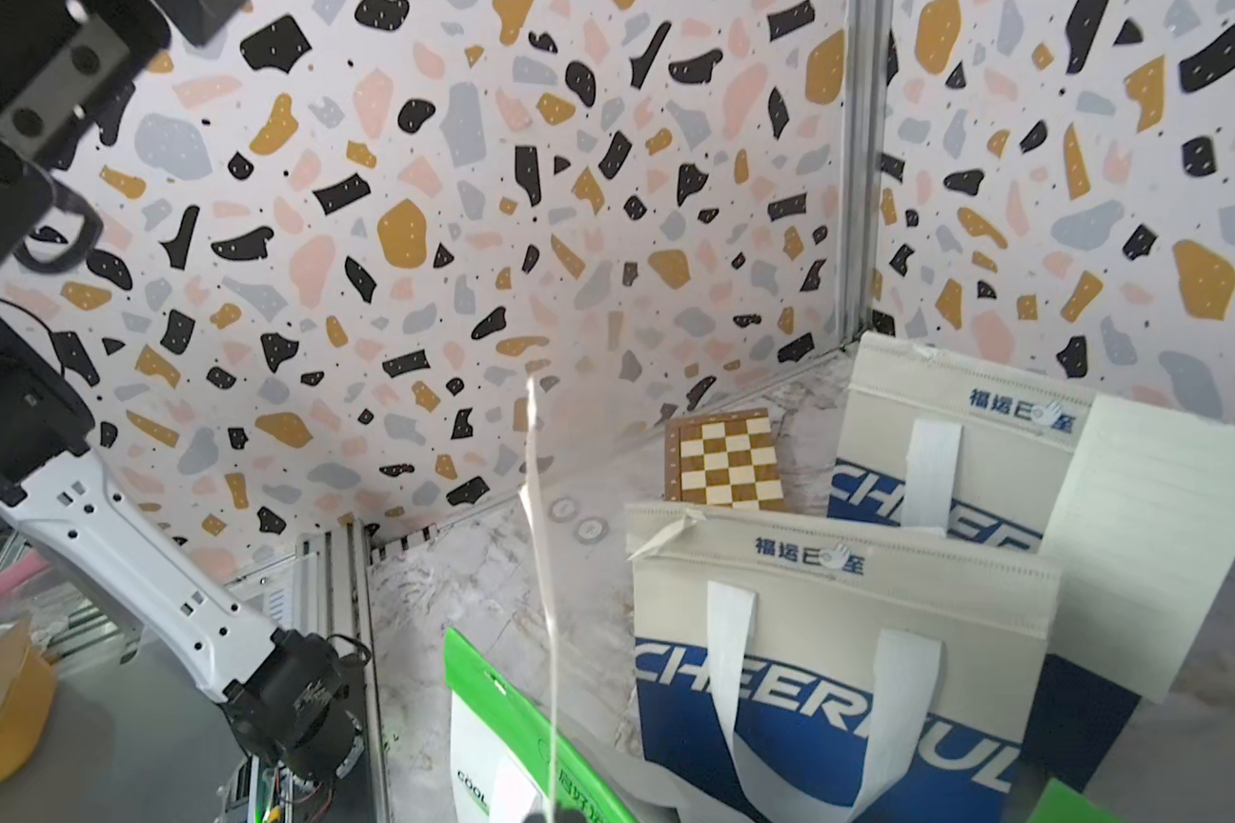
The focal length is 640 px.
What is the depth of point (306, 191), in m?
0.641
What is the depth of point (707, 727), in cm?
39.4
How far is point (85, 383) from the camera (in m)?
0.672
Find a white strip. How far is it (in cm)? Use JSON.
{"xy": [907, 661], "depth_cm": 30.3}
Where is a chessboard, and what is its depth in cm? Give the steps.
Position in the image: (723, 447)
Edge pixels: (665, 459), (776, 459)
Span in the image = 776 - 665 = 111 px
True span ~ 11.9 cm
Depth = focal length * true span / span in the image = 640 * 11.9 / 111 = 68.6 cm
